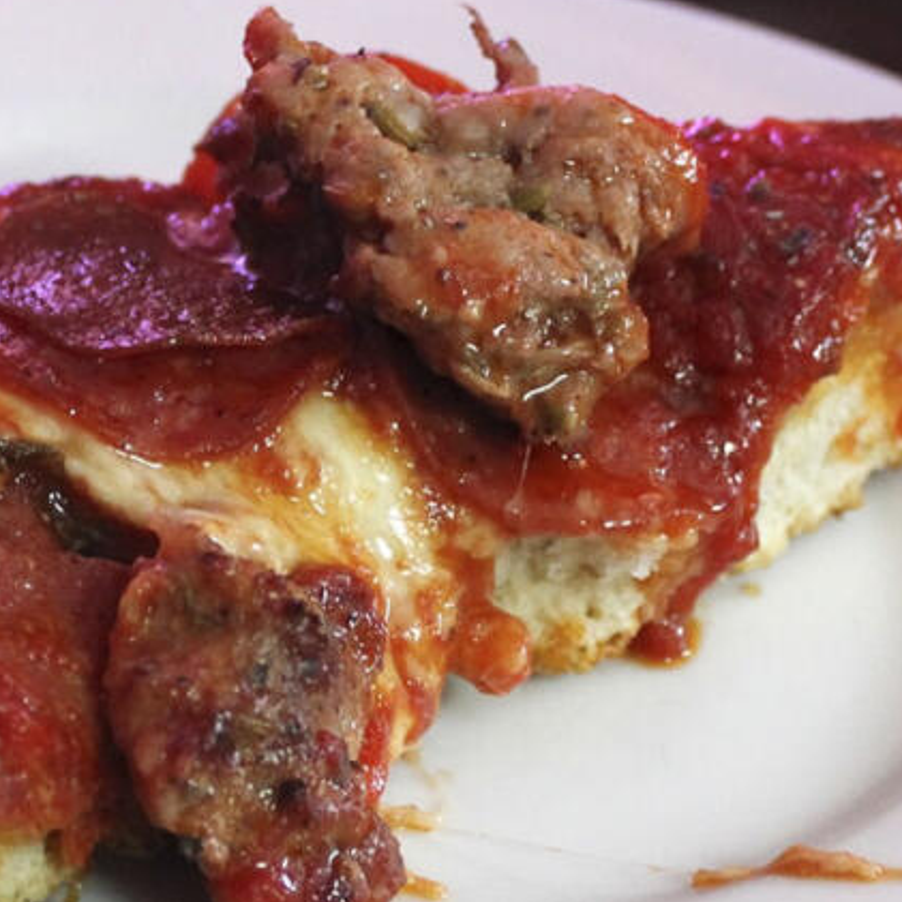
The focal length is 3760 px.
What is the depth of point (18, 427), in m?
0.37
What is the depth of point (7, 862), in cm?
33.8
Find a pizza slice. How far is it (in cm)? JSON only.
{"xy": [236, 444], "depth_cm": 36.9}
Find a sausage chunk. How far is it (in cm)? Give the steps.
Location: (470, 213)
Endpoints: (249, 86), (643, 311)
Size in pixels = √((643 - 249)² + (311 - 86)²) = 454 px
Physical size ≈ 4.6 cm
Depth = focal length × physical size / size in pixels = 3760 × 4.6 / 454 = 38.1 cm
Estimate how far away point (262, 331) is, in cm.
37.7
